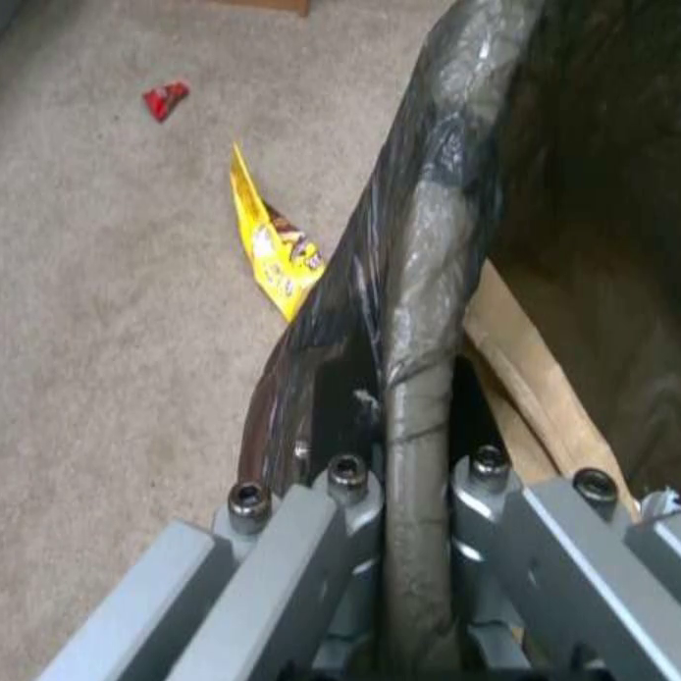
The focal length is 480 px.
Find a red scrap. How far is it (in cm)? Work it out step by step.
Position in the image: (162, 99)
Edge pixels: (149, 109), (188, 89)
Span in pixels = sqrt((188 - 149)**2 + (109 - 89)**2) = 44 px
Real span ~ 6.5 cm
Distance = focal length * real span / span in pixels = 480 * 6.5 / 44 = 70.9 cm
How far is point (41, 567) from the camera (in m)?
0.383
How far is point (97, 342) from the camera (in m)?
0.492
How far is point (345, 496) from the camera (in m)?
0.097
